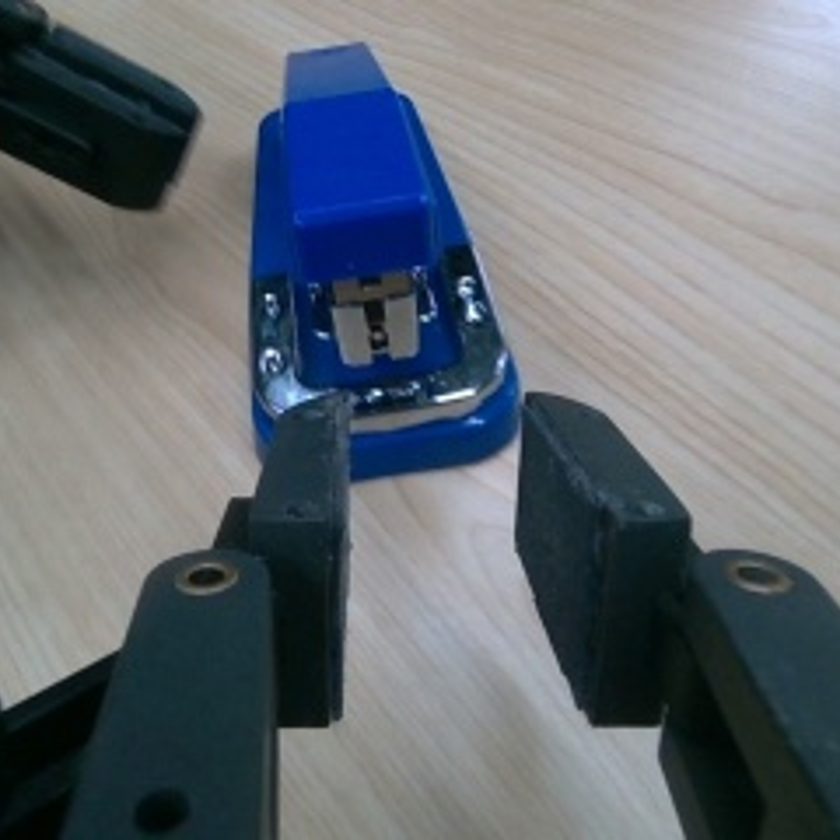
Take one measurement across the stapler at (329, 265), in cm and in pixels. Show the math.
Real size ≈ 5.2 cm
Endpoints: (253, 276), (471, 245)
Size in the image = √((471 − 253)² + (276 − 245)²) = 220 px
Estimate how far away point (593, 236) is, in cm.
20.1
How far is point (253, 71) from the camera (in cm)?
27.2
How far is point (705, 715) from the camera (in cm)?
6.7
